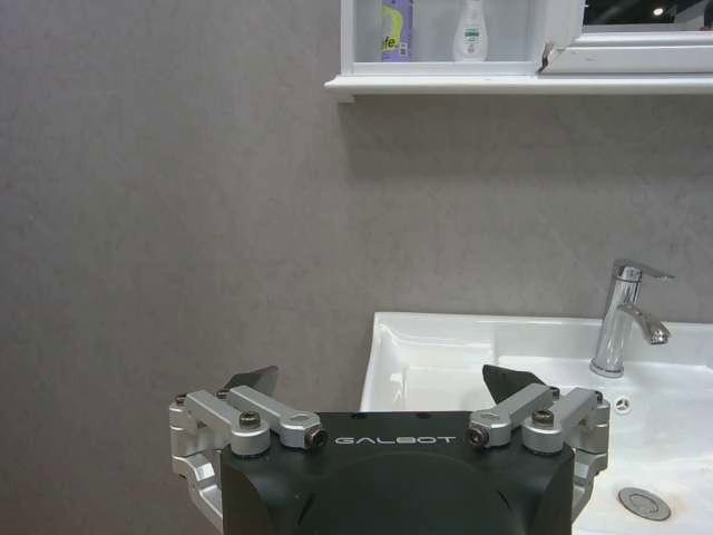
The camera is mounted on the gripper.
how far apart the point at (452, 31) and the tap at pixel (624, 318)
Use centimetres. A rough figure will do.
53 centimetres
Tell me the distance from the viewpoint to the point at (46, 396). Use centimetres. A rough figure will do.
94 centimetres
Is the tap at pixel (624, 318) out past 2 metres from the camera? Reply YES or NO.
NO
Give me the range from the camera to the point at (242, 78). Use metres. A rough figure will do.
0.74 metres
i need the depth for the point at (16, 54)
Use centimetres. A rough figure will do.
77 centimetres
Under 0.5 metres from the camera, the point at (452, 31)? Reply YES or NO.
NO
